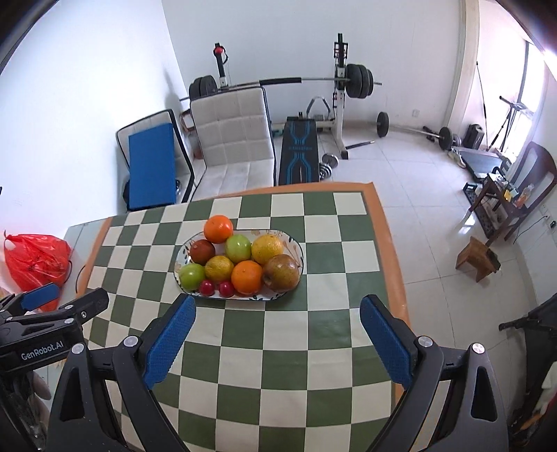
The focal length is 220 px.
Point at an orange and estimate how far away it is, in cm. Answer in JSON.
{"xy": [248, 272], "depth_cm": 38.1}
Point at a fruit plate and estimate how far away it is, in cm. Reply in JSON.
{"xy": [292, 248], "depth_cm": 44.2}
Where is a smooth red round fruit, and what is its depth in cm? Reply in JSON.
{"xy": [208, 288], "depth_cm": 38.6}
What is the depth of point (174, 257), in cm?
48.5
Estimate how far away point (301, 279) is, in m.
0.424
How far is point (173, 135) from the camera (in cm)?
95.0
